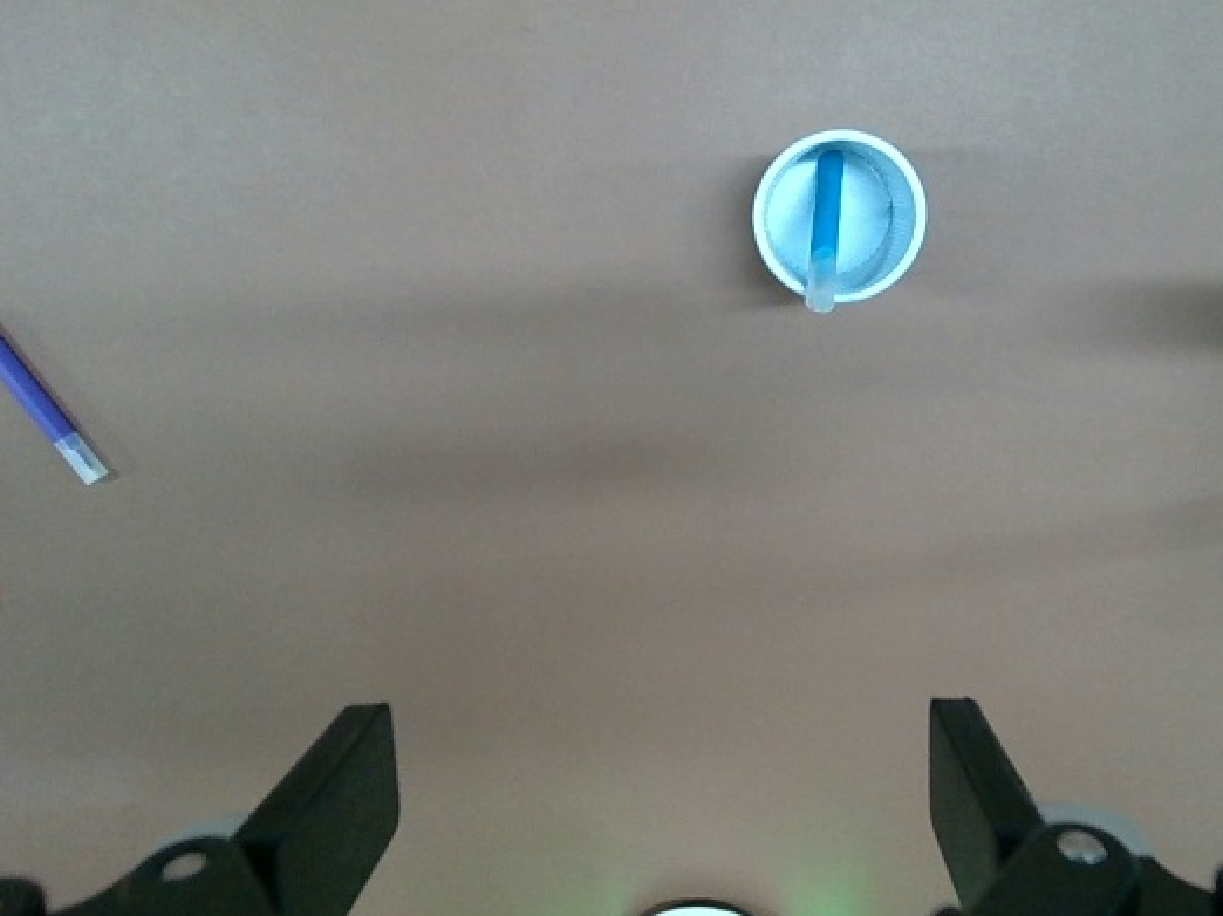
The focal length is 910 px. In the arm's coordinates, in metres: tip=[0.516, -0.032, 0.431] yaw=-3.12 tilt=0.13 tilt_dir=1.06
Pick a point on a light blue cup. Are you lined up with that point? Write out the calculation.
Light blue cup: pixel (882, 228)
Where the gripper would land: (742, 327)
Offset right in the image ≈ 0.088 m
Offset up in the image ≈ 0.062 m
Image right, in the arm's axes = (cos(yaw), sin(yaw)) = (cos(-3.12), sin(-3.12)) = (-1.000, -0.022)
Image up, in the arm's axes = (-sin(yaw), cos(yaw)) = (0.022, -1.000)
Move = offset right × image right + offset up × image up = 0.088 × (-1.000, -0.022) + 0.062 × (0.022, -1.000) = (-0.087, -0.064) m
Goal = tip + move = (0.516, -0.032) + (-0.087, -0.064) = (0.429, -0.096) m
Distance to move = √((-0.087)² + (-0.064)²) = 0.108 m
Lined up (within 0.02 m)? 0.108 ≥ 0.02, so no
